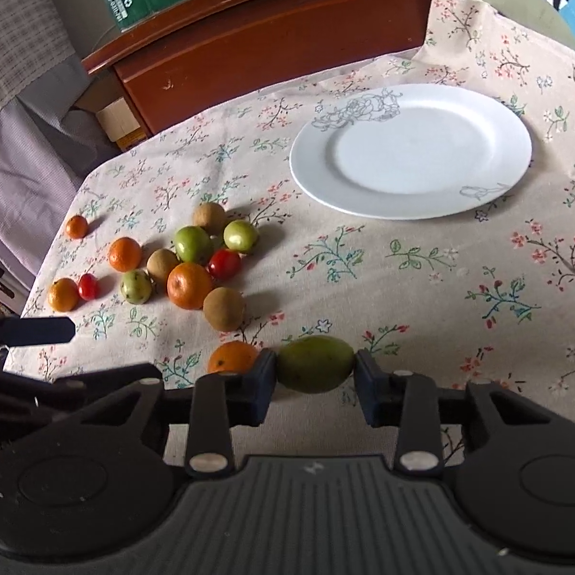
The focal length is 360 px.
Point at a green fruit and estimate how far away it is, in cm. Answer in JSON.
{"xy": [313, 363], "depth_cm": 13.1}
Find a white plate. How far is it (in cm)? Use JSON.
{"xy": [402, 151], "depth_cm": 28.1}
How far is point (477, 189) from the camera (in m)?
0.223
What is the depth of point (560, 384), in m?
0.141
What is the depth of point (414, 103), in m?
0.320
